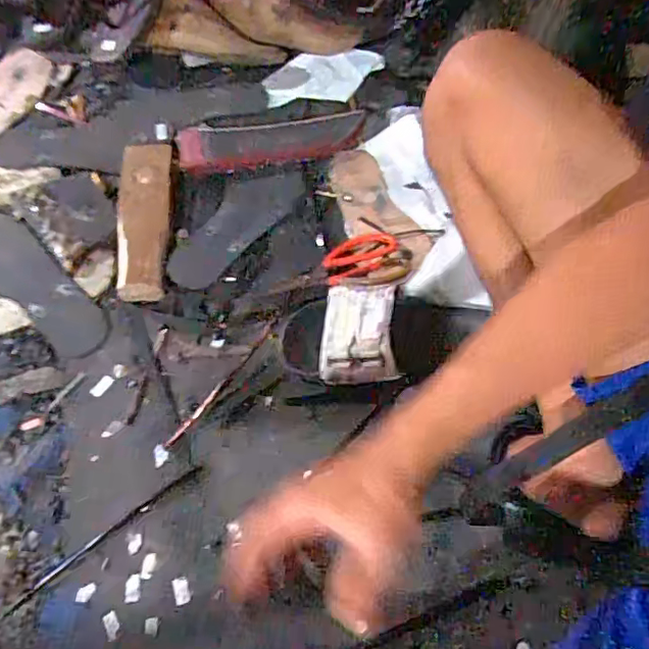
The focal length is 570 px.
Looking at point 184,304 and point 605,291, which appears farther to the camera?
point 184,304

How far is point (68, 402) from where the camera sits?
0.642 meters

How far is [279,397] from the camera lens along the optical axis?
0.631 metres

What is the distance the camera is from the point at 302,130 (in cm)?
77.4

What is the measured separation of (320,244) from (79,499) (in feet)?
1.281

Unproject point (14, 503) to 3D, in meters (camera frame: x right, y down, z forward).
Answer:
(-0.327, 0.190, 0.602)

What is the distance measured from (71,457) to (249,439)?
190 millimetres

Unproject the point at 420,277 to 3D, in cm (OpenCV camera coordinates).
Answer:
(11.2, -5.4, 66.2)

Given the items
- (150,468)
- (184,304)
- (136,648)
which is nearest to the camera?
(136,648)

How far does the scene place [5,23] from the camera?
0.850 m

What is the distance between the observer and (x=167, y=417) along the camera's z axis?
0.624 m

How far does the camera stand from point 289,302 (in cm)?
66.7

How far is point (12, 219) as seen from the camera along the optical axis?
0.719 metres

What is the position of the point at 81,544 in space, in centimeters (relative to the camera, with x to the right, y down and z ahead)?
(-24.8, 22.4, 57.5)

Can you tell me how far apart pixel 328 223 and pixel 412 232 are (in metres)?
0.106

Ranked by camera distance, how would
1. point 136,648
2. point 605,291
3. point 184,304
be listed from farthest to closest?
1. point 184,304
2. point 136,648
3. point 605,291

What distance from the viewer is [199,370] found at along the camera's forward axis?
2.142 feet

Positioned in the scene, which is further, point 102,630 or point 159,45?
point 159,45

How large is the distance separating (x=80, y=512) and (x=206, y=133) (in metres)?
0.486

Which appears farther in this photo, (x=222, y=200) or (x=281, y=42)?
(x=281, y=42)

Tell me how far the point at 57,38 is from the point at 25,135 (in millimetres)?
169

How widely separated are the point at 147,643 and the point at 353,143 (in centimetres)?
62.9

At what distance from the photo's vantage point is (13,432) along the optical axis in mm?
628
